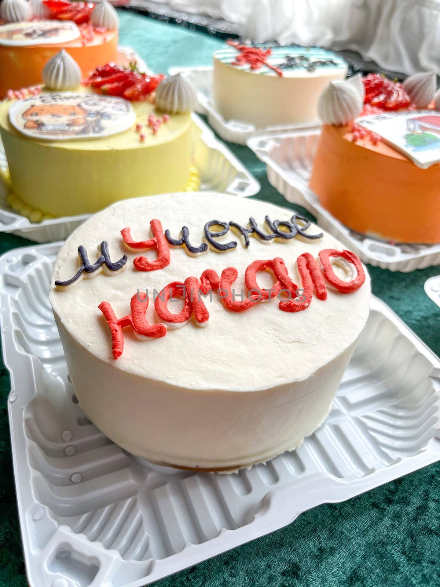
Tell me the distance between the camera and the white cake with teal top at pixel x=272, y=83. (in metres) Approx. 0.522 m.
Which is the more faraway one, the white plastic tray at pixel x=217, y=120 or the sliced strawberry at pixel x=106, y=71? The white plastic tray.
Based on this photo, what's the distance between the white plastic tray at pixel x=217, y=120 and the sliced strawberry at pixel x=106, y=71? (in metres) Approx. 0.107 m.
